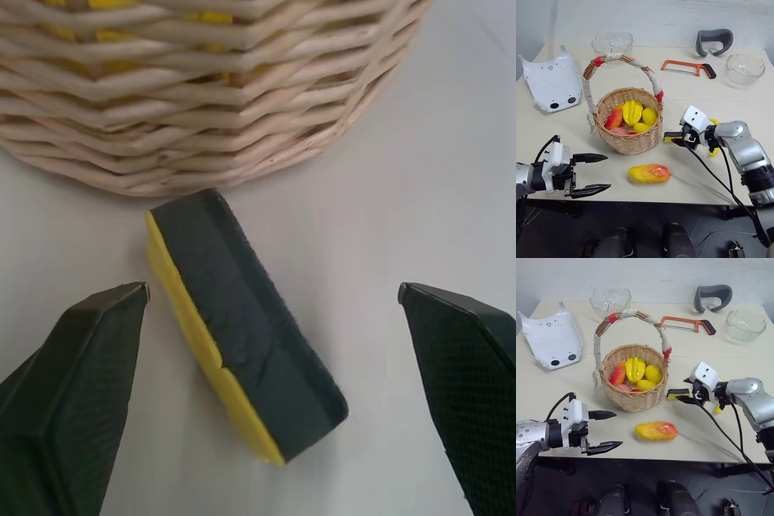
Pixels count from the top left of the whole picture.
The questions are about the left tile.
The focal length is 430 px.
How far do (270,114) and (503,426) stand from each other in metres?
0.096

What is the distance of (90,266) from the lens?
0.142 m

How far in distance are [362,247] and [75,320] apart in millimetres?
116

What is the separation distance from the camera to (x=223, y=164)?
13.2 centimetres

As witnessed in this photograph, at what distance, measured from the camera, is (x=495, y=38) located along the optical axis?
0.737 ft

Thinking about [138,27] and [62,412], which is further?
[138,27]

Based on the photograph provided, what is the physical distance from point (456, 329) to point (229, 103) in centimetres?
7.3

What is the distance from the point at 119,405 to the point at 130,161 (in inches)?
2.87

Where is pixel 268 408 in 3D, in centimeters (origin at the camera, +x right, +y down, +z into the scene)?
(0.3, 3.8, 10.8)

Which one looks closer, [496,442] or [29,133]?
[496,442]

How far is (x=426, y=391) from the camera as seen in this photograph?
91 mm

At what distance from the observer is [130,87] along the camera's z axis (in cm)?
9.6

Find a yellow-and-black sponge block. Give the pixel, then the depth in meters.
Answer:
[240,326], 0.114 meters

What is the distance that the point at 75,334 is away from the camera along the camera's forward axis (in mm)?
67

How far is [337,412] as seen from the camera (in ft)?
0.363

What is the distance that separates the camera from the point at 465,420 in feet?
0.242

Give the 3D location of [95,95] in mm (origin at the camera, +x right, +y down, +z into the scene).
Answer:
(-38, -38, 98)
